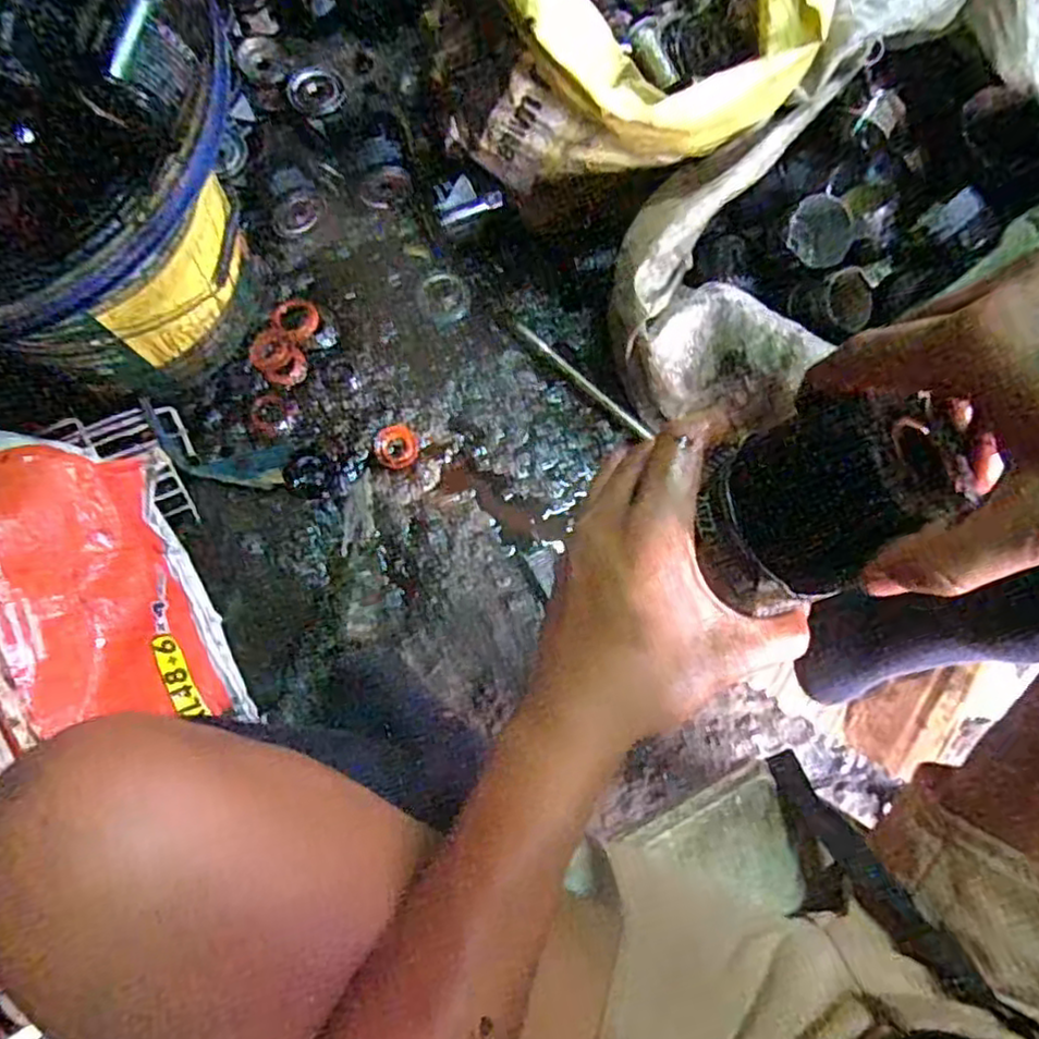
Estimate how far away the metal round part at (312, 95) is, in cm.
84.2
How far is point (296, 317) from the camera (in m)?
0.850
